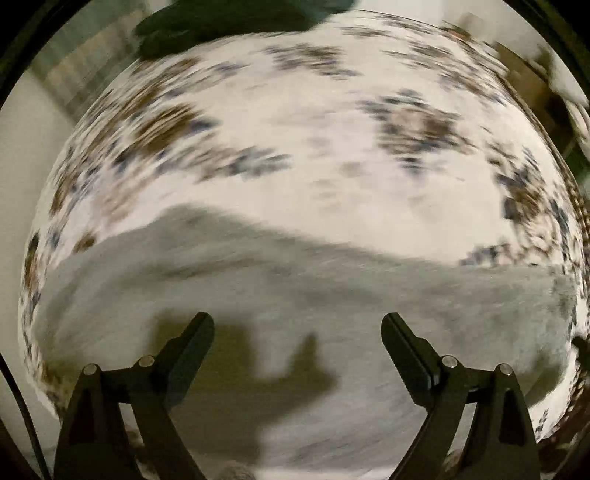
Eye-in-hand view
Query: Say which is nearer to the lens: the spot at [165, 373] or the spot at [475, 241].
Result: the spot at [165, 373]
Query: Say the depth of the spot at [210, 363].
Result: 20.2 centimetres
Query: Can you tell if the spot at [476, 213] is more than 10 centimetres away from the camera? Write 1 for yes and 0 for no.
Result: 1
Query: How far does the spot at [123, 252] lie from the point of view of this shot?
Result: 23.9 centimetres
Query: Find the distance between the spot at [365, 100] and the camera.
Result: 32.0 centimetres
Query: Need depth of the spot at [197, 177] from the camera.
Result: 29.4 centimetres
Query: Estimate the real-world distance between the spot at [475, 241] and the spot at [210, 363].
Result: 35.1 centimetres
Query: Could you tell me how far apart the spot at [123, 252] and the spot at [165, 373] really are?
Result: 25.7 centimetres
